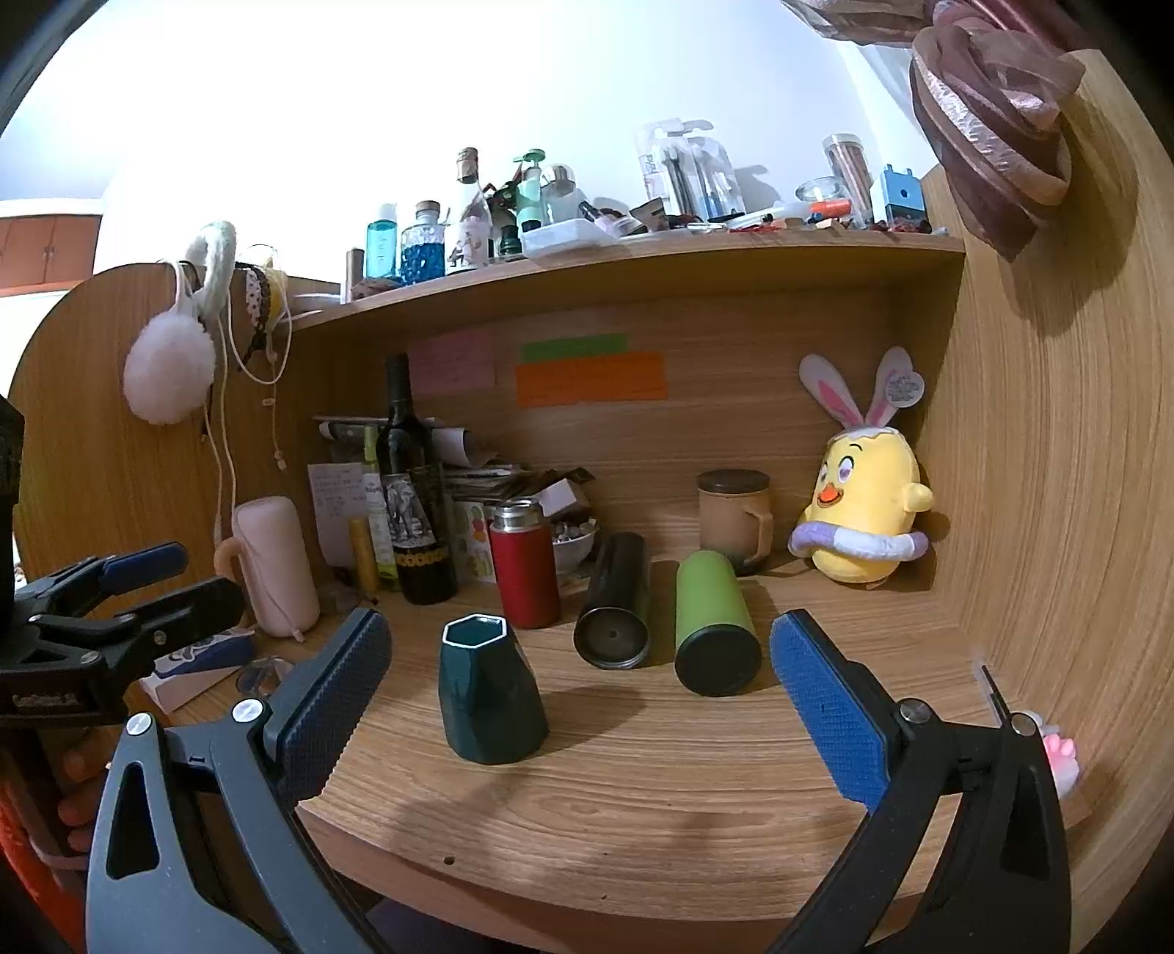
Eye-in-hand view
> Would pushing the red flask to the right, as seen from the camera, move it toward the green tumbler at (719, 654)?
Yes.
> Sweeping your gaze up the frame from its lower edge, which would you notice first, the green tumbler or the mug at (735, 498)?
The green tumbler.
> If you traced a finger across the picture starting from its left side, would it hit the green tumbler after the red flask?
Yes.
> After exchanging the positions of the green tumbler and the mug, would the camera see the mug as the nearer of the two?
Yes.
